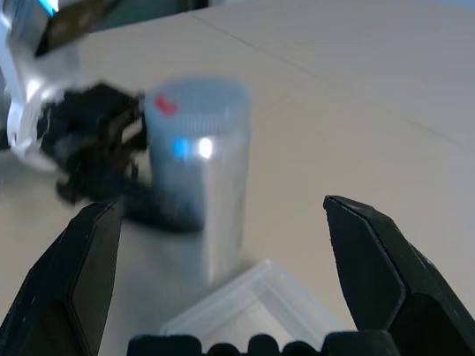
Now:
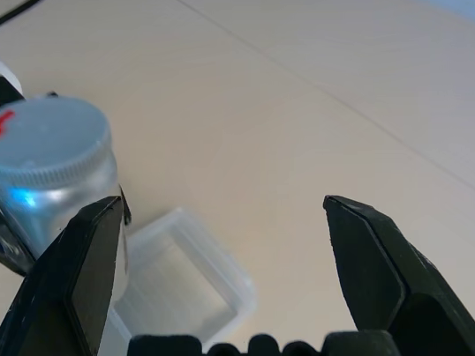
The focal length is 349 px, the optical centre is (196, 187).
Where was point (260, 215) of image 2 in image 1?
hidden
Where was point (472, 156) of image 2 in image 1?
out of view
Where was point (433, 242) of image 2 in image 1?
out of view
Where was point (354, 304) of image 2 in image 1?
on the gripper
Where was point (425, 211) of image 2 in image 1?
out of view
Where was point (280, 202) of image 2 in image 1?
hidden
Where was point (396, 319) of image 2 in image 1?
on the gripper
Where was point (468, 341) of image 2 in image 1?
on the gripper
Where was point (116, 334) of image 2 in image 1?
out of view
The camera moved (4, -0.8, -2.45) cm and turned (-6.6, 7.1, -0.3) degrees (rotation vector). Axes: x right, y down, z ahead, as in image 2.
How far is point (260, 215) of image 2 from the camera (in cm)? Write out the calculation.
Match in image 1: hidden, so can't triangulate
Estimated depth ≈ 36.1 cm
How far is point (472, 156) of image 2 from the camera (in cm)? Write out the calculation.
Match in image 1: out of view, so can't triangulate
Estimated depth ≈ 43.2 cm
